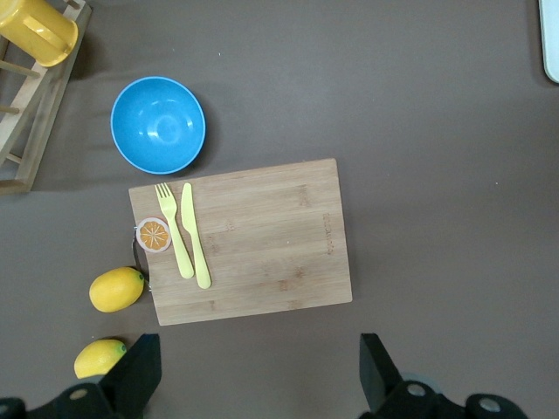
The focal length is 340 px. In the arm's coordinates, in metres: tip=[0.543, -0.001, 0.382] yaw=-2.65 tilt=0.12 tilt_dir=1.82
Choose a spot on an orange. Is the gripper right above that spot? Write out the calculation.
Orange: pixel (152, 231)
Going straight down, the gripper lands at: (282, 203)
Offset right in the picture ≈ -0.209 m
Offset up in the picture ≈ -0.041 m
Picture right, in the arm's axes = (cos(yaw), sin(yaw)) = (cos(-2.65), sin(-2.65)) = (-0.882, -0.472)
Picture up, in the arm's axes = (-sin(yaw), cos(yaw)) = (0.472, -0.882)
Move = offset right × picture right + offset up × picture up = -0.209 × (-0.882, -0.472) + (-0.041) × (0.472, -0.882) = (0.165, 0.135) m
New position = tip + move = (0.543, -0.001) + (0.165, 0.135) = (0.708, 0.134) m
Length of the move = √(0.165² + 0.135²) = 0.213 m
Lined up (within 0.02 m)? 0.213 ≥ 0.02, so no
